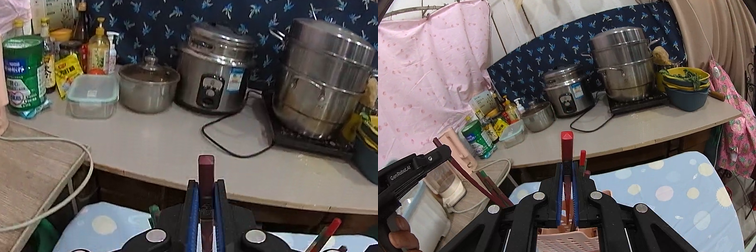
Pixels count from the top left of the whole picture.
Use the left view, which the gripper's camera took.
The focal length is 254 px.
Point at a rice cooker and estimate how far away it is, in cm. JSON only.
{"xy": [214, 71], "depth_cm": 71.9}
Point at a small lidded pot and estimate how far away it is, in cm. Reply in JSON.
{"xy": [147, 86], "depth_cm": 68.2}
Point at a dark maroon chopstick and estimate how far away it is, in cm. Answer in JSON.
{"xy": [205, 183], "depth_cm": 12.3}
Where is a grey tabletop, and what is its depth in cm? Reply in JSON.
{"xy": [163, 141], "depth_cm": 63.4}
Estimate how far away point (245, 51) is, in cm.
73.6
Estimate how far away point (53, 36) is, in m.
0.759
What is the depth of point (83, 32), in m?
0.821
